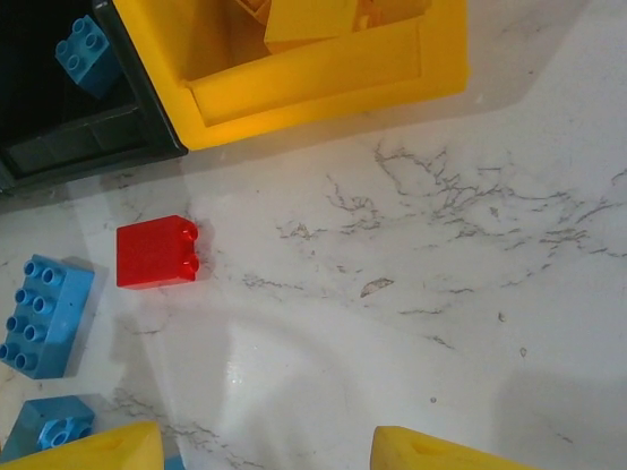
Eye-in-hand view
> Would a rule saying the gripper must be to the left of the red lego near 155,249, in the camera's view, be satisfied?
no
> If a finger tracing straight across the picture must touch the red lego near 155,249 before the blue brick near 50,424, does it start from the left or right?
right
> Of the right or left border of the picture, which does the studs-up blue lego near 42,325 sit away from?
right
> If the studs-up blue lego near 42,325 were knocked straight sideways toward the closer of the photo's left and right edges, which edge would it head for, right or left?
left
